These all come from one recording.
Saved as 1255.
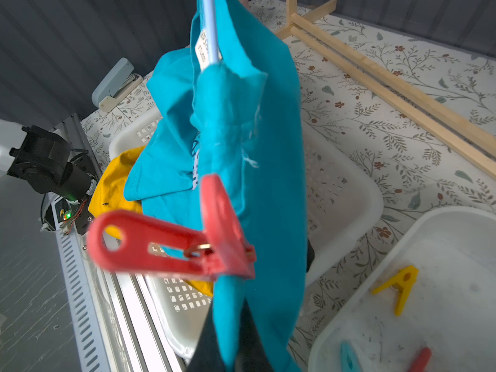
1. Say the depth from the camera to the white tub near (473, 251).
About 264 millimetres
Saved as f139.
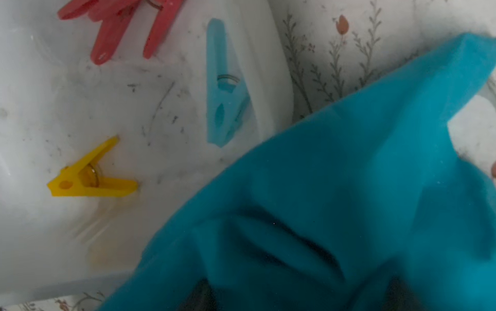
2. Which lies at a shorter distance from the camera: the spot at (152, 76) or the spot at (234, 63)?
The spot at (234, 63)
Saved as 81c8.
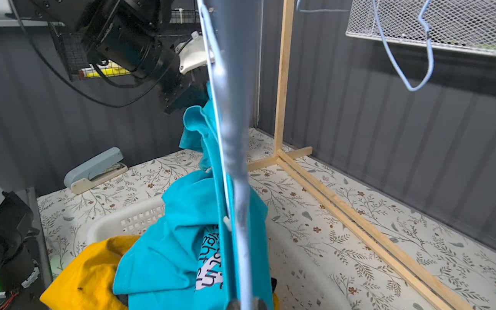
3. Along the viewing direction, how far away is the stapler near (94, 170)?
About 673 millimetres
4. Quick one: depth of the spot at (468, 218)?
About 571 millimetres
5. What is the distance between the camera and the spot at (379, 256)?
About 498 millimetres
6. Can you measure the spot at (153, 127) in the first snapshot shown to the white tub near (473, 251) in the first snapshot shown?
About 480 millimetres
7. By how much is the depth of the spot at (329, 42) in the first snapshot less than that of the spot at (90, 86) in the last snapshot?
220 millimetres
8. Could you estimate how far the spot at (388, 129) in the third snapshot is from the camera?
About 662 millimetres
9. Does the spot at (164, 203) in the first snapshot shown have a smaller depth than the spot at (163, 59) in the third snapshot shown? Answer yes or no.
Yes
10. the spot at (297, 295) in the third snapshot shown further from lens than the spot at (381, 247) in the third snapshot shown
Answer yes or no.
No
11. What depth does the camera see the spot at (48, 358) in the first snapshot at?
About 300 millimetres
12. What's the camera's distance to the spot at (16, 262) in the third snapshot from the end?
About 386 millimetres
